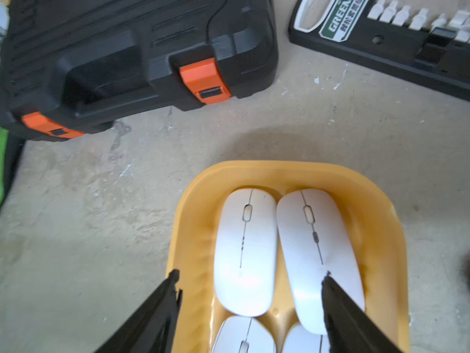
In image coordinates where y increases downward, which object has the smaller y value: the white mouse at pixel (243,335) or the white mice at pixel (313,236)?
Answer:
The white mice.
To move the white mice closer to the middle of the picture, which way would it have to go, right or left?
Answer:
Left.
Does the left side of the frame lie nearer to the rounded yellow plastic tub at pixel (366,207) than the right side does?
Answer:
No.
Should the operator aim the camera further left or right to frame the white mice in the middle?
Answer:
Right.
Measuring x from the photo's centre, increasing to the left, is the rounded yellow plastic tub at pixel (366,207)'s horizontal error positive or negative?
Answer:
Negative.
